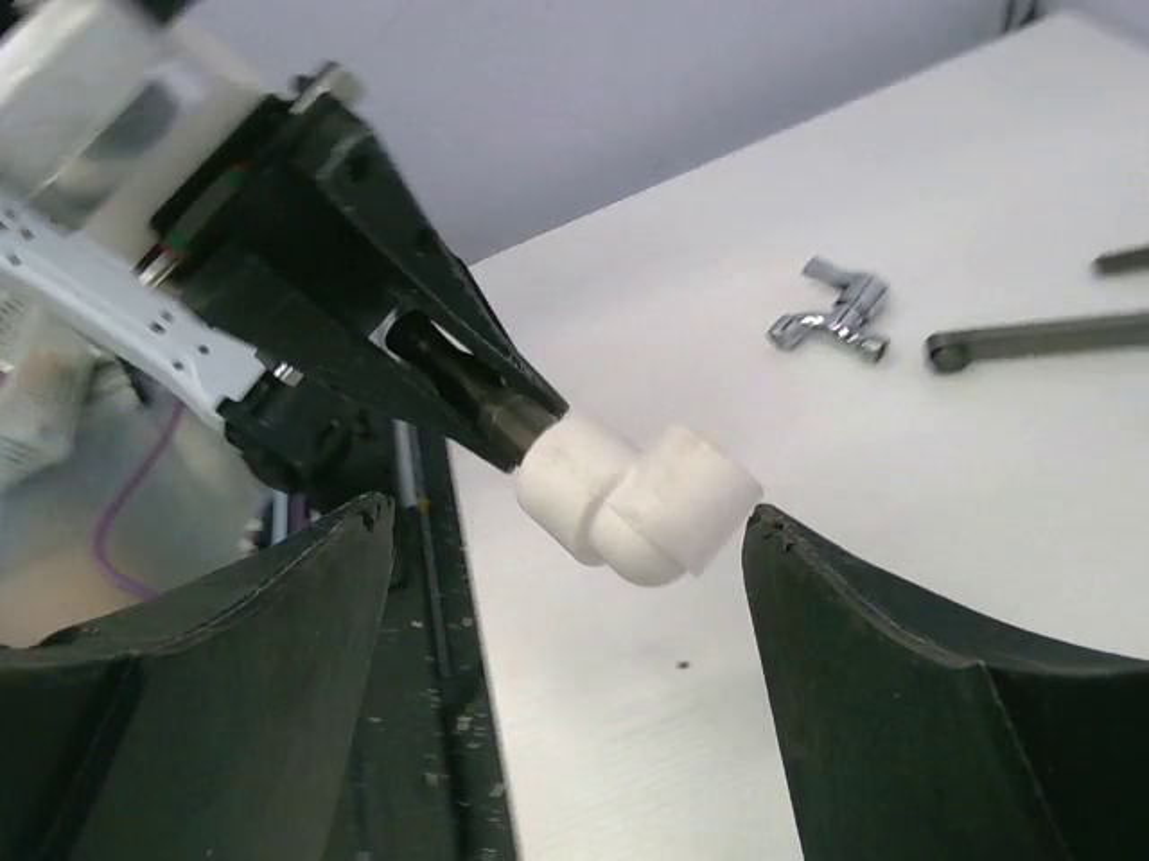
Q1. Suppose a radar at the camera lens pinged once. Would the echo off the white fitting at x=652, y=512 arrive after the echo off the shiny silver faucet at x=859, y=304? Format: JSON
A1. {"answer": "no"}

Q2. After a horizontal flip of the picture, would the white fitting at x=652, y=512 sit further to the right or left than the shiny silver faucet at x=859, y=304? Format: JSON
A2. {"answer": "right"}

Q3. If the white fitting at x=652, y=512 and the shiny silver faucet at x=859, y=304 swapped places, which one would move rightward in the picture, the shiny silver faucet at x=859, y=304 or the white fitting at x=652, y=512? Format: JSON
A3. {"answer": "the white fitting"}

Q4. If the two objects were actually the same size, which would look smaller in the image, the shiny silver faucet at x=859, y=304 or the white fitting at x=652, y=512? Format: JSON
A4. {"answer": "the shiny silver faucet"}

